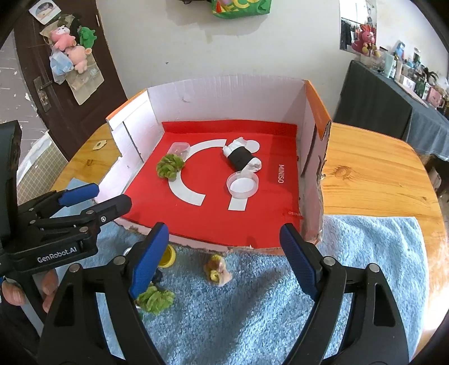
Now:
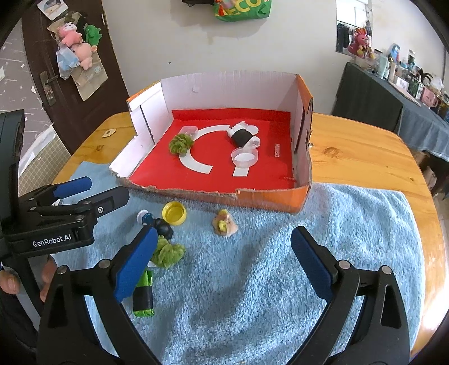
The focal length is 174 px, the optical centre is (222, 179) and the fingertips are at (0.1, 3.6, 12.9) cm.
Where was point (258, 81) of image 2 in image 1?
[259, 88]
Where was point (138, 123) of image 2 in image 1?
[122, 142]
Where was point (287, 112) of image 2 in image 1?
[293, 124]
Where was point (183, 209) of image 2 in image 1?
[172, 250]
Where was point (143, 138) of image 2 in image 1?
[129, 158]
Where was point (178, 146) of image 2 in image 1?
[165, 169]
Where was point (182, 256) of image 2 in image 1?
[172, 303]
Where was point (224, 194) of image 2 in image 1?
[214, 250]
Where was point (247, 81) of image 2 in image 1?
[246, 88]
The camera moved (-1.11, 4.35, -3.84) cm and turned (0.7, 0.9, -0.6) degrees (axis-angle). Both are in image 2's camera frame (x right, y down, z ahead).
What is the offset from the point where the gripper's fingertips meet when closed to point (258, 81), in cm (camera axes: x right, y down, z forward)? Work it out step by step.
Match in image 1: (259, 88)
Lens distortion: too large to triangulate
Depth by eye: about 27.5 cm
Right of the camera: about 6.4 cm
Down from the camera: about -17.8 cm
From the fingertips = (right, down, depth) - fingertips = (6.4, -17.8, 27.5) - (0.1, 3.6, 12.9) = (6.3, -21.4, 14.6) cm
Between the fingers? no
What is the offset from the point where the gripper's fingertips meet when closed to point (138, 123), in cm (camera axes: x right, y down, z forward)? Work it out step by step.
Match in image 1: (122, 142)
Lens distortion: too large to triangulate
Depth by eye: about 28.0 cm
Right of the camera: about -15.5 cm
Down from the camera: about -10.2 cm
From the fingertips = (right, down, depth) - fingertips = (-15.5, -10.2, 28.0) - (0.1, 3.6, 12.9) = (-15.6, -13.8, 15.1) cm
Between the fingers? no
